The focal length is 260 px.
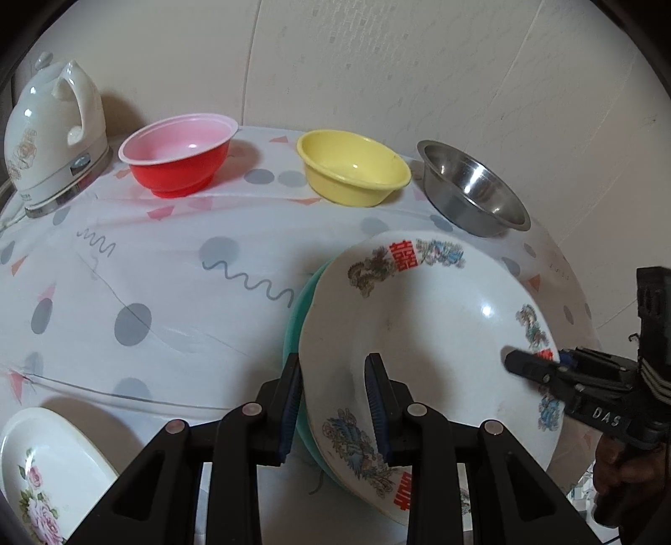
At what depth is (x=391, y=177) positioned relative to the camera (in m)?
0.25

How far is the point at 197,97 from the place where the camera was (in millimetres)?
244

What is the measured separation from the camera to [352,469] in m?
0.09

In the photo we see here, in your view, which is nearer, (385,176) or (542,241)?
(385,176)

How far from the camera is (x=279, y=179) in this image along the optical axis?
0.783 feet

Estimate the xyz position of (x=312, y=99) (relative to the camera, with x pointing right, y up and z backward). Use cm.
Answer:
(-2.9, 27.3, -28.9)

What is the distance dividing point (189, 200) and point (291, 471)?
223mm

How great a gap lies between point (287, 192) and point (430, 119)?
0.958 feet

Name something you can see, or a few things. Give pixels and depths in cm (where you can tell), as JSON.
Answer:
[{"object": "yellow bowl", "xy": [355, 172], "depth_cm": 27.5}, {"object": "teal plate", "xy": [294, 331]}, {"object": "patterned cloth", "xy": [168, 302], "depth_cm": 14.4}, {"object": "steel bowl", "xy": [474, 189], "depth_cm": 31.2}, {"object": "wall", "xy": [378, 63]}, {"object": "red bowl", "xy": [178, 155]}]

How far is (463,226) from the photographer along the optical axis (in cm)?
26.9

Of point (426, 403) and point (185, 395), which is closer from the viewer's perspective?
point (185, 395)

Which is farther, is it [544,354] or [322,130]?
[322,130]

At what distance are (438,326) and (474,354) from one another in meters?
0.04

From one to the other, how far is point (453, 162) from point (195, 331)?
367mm

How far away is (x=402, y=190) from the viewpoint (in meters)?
0.28

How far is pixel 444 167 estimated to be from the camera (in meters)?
0.30

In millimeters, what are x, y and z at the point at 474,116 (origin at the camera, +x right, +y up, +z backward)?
(244, 305, -319)

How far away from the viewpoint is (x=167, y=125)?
0.618ft
